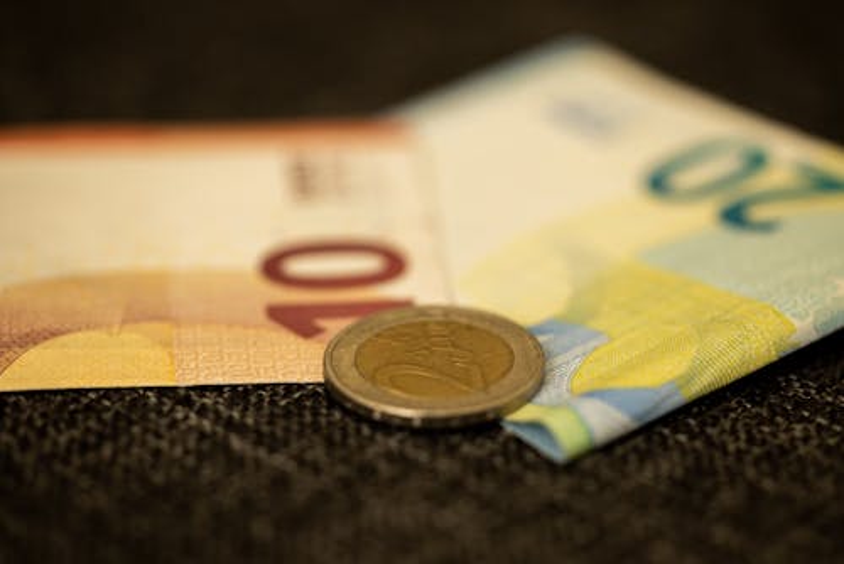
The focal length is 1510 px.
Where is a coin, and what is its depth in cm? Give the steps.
Position in the image: (434, 367)
Opposite edges: (324, 367), (542, 365)
Size in pixels = √((542 − 324)² + (367 − 365)²) = 218 px
Physical size ≈ 2.6 cm
Depth = focal length × physical size ÷ size in pixels = 1510 × 2.6 ÷ 218 = 18.0 cm
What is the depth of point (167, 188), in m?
0.239
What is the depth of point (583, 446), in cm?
16.4
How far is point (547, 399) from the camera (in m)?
0.173
